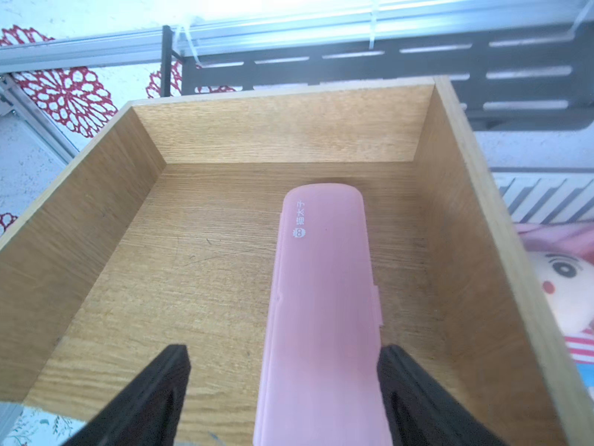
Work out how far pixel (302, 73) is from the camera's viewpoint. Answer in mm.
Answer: 319 mm.
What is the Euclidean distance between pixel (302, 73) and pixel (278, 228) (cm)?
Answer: 20.9 cm.
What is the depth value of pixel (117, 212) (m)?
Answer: 0.246 m.
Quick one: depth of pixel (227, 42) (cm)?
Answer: 32.9 cm.
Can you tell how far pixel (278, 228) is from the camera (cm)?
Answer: 22.3 cm.
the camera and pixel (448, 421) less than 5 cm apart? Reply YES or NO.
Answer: NO.
